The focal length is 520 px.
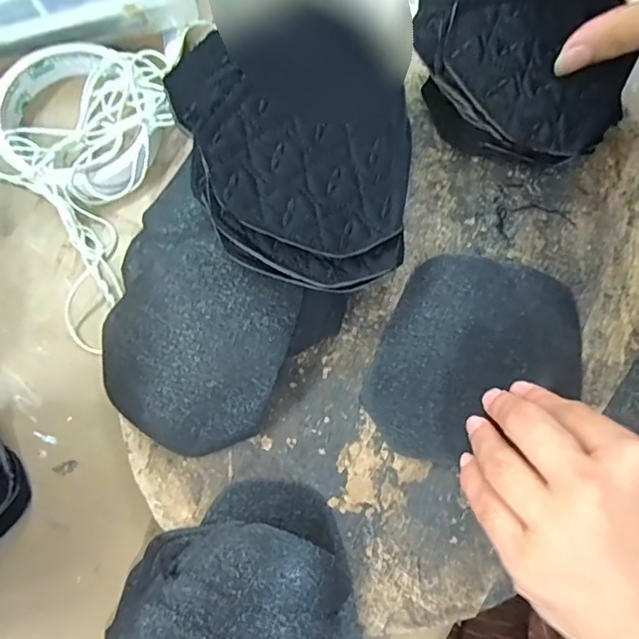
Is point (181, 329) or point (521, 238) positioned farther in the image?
point (521, 238)

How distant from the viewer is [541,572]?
18.5 cm

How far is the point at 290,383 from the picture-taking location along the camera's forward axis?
275mm

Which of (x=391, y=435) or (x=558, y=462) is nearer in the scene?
(x=558, y=462)

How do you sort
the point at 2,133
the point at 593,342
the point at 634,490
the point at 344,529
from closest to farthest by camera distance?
the point at 634,490 → the point at 344,529 → the point at 593,342 → the point at 2,133

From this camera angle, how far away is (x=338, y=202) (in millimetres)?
258

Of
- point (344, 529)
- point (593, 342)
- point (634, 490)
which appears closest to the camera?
point (634, 490)

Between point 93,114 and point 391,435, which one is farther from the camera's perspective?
point 93,114

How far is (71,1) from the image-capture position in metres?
0.305

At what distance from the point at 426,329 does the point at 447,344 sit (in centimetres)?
1.4

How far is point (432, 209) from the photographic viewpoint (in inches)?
11.94

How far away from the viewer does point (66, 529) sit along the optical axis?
26.6 cm

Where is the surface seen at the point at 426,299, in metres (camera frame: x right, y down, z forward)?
(0.058, -0.010, 0.284)

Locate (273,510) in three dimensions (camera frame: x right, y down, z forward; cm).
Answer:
(-2.3, 9.5, 25.4)

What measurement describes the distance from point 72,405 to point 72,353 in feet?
0.092

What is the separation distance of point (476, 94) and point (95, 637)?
334 millimetres

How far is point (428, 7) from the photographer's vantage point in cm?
30.7

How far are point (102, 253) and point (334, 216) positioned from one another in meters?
0.139

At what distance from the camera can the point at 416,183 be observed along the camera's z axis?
309 millimetres

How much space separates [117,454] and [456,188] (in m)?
0.239

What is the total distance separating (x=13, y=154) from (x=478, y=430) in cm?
28.7

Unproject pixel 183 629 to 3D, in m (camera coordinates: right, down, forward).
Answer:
(-0.062, 0.141, 0.230)

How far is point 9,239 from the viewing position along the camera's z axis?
31.0 cm
